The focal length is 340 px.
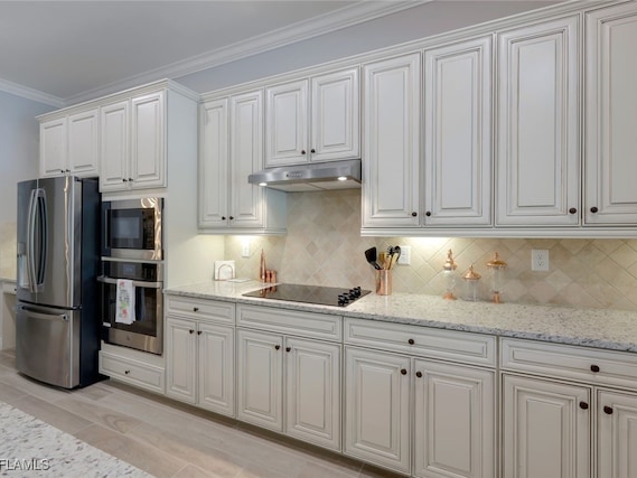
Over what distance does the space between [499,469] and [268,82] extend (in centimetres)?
271

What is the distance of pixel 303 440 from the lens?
206 cm

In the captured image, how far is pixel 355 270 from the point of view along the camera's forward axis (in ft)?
8.47

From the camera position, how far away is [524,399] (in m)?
1.53

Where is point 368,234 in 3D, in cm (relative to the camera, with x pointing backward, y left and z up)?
(-218, -32, 3)

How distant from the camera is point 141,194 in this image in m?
2.79

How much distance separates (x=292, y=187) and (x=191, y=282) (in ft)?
3.75

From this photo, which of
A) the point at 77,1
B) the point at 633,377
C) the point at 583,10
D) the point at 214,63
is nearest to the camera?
the point at 633,377

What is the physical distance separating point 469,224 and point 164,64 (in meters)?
3.40

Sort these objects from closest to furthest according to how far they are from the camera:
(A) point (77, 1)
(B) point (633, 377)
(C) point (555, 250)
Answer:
(B) point (633, 377) → (C) point (555, 250) → (A) point (77, 1)

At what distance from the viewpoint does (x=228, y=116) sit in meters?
2.72

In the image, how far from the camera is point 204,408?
2458 millimetres

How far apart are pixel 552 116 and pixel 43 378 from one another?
4194 mm

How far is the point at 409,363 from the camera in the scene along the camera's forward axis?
1763 millimetres

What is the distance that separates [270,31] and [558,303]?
296 centimetres

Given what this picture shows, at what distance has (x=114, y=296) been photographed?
2.90 meters

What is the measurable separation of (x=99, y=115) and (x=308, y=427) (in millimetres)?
3011

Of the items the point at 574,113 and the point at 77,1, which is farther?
the point at 77,1

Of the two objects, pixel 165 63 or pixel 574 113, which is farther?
pixel 165 63

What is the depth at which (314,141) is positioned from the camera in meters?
2.36

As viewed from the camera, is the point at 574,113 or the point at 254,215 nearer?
the point at 574,113

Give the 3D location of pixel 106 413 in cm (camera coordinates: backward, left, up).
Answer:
(-260, 156, -129)

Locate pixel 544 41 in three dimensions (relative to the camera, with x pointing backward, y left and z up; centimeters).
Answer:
(-172, -116, 101)
